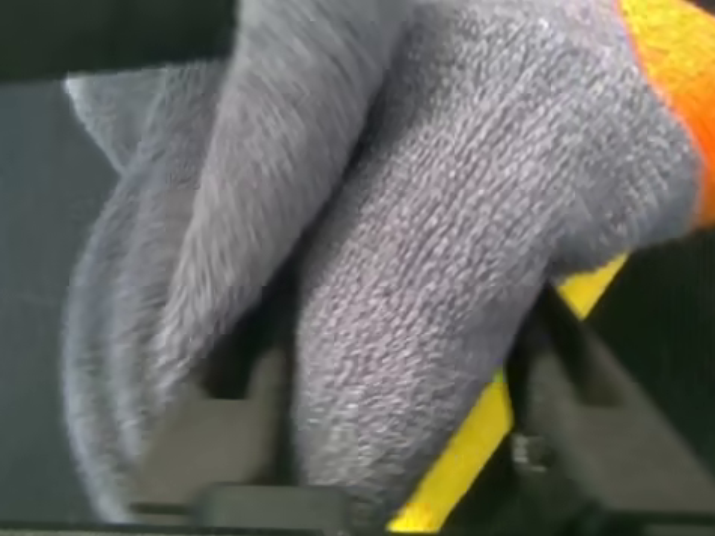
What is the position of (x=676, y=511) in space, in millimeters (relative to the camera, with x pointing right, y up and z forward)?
(44, -33, 66)

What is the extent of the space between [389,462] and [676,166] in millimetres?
64

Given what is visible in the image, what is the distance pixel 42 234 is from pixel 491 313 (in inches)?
11.93

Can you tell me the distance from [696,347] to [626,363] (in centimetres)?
2.0

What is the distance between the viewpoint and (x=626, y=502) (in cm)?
6.6

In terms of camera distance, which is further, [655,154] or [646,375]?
[646,375]

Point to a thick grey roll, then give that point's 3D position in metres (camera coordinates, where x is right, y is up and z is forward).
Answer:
(434,283), at (0.012, -0.002, 0.076)

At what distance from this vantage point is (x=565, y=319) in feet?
0.31

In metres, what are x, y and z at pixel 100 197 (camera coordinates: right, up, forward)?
(-0.150, 0.041, 0.283)

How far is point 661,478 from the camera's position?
0.07 m

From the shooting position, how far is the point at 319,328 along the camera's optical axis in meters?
0.08

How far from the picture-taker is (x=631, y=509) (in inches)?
2.57

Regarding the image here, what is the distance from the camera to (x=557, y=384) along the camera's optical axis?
3.29 inches

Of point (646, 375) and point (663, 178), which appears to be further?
point (646, 375)

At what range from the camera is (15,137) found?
13.58 inches

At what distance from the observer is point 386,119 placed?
3.27 inches

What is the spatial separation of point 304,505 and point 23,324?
0.901ft
